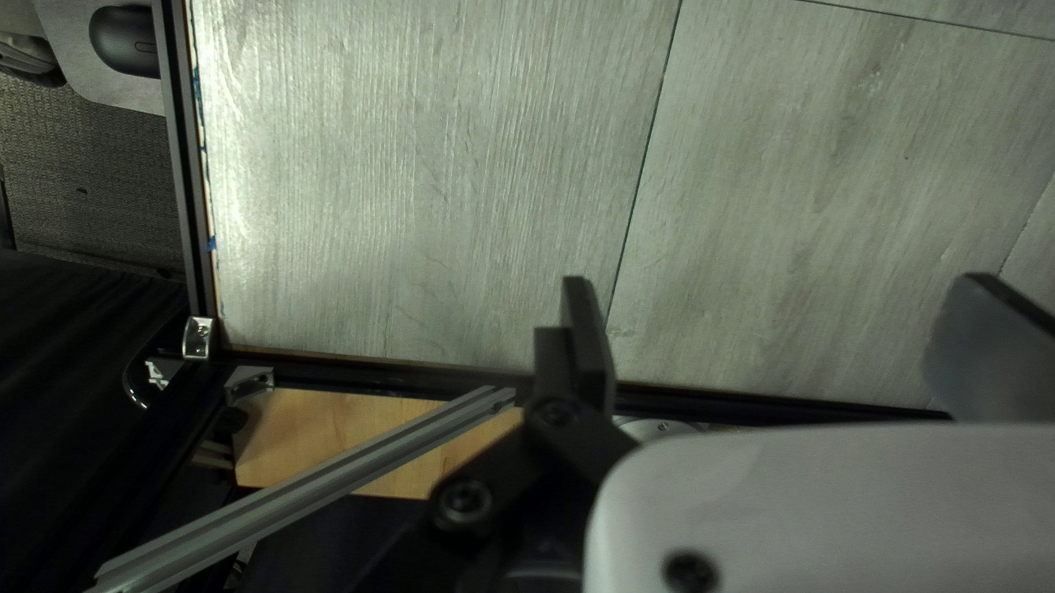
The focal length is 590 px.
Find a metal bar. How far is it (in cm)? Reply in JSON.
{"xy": [159, 552], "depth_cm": 31.9}
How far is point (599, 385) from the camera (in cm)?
11.3
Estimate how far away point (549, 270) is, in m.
0.461
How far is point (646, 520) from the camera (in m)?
0.074
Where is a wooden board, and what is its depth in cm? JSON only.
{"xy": [851, 159], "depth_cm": 42.7}
